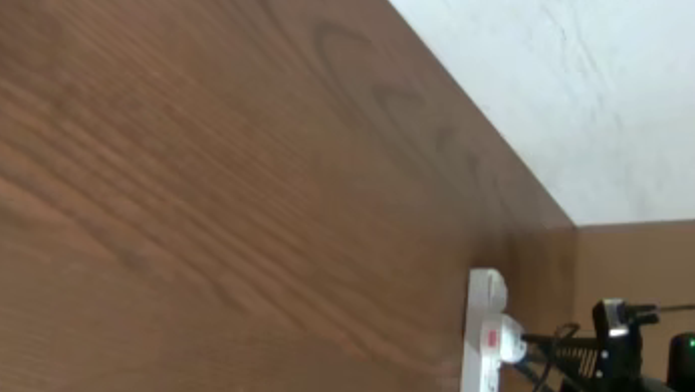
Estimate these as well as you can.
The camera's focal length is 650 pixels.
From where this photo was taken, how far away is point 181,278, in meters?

0.417 m

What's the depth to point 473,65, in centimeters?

77.6 cm

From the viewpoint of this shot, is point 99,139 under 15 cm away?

no

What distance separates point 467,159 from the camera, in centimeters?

82.3 cm

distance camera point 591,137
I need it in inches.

35.5 in

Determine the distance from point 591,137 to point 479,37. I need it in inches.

10.8 in

